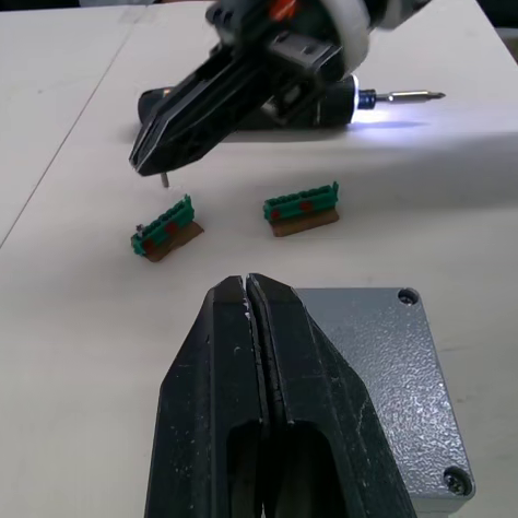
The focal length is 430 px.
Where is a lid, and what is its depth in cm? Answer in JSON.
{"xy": [378, 355], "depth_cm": 14.8}
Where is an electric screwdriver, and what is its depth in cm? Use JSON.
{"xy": [307, 103], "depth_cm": 20.0}
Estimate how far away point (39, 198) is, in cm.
31.0
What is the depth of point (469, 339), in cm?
19.6
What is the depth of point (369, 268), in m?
0.236
